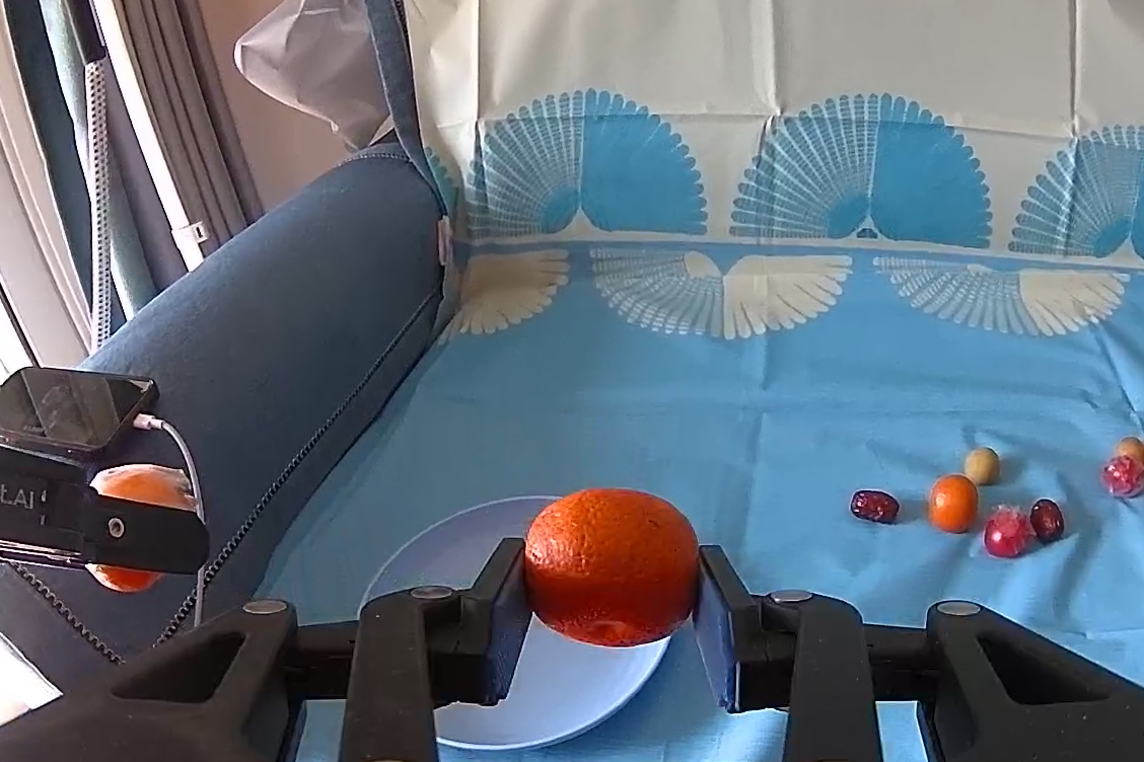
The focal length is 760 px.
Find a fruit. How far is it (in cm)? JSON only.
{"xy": [611, 561], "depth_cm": 12.2}
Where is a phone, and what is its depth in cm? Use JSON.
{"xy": [59, 410], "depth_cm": 40.9}
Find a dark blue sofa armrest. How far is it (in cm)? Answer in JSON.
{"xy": [273, 351], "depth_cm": 54.0}
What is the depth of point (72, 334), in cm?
101.4
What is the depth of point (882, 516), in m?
0.459
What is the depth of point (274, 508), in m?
0.515
